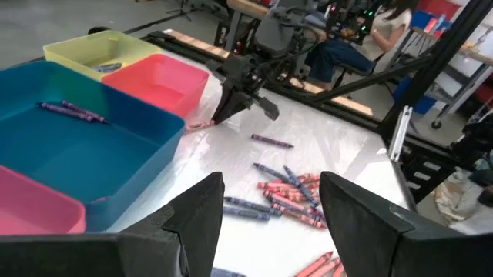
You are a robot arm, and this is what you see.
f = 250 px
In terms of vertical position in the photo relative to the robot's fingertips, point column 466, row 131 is further up.
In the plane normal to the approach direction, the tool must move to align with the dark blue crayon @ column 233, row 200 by 3.3cm to the left and 15.8cm down.
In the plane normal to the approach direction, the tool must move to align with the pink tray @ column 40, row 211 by 22.8cm to the left and 10.2cm down.
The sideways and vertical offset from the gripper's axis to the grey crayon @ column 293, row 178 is 6.8cm to the right and 15.6cm down.
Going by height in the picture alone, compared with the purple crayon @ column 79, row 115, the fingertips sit lower.
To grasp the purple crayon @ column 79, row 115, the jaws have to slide left.
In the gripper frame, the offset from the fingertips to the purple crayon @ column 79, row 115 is 29.3cm to the left, 4.6cm down and 30.4cm forward.
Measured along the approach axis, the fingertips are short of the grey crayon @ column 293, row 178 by 29.5cm.
